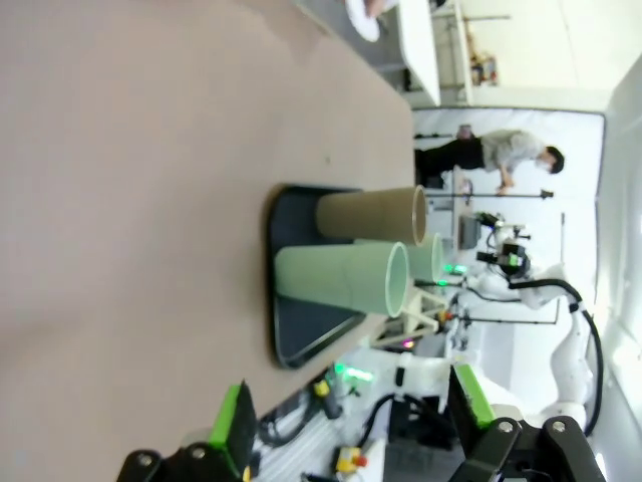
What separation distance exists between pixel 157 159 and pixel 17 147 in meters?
0.137

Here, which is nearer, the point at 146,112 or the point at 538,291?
the point at 146,112

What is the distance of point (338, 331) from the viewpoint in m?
0.644

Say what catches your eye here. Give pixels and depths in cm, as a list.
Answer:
- cups [341,276]: 41.5 cm

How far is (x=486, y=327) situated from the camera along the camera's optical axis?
2.504m

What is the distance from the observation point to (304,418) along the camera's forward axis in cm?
83.4

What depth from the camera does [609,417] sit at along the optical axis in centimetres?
281.4

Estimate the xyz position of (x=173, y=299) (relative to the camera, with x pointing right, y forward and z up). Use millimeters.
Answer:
(-144, 331, -51)

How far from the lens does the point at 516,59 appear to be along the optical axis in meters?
3.519

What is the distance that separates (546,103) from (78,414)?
397.7 centimetres

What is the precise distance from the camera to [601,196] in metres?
3.149

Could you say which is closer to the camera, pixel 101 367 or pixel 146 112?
pixel 101 367

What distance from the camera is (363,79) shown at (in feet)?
2.385

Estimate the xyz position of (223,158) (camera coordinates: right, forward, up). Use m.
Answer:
(-0.108, 0.382, 0.096)

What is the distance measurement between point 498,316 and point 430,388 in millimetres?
2209

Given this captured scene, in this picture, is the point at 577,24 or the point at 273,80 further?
the point at 577,24

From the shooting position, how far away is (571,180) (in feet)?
10.031

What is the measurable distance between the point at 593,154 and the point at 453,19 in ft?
6.890
